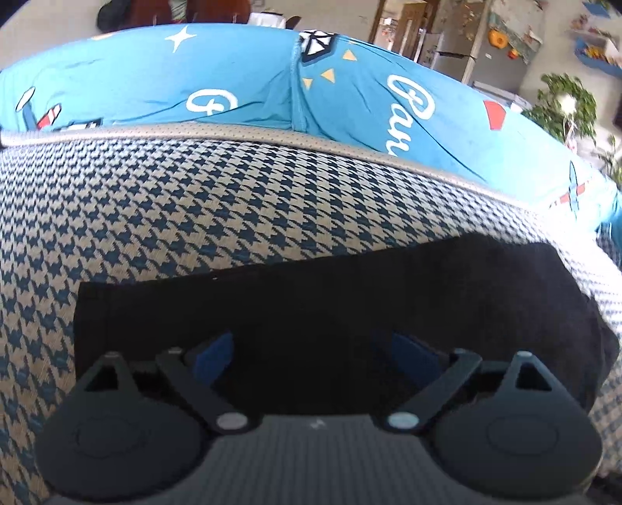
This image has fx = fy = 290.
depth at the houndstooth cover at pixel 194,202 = 9.2 inches.
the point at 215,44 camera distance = 11.9 inches.
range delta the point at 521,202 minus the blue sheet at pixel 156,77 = 5.6 inches.
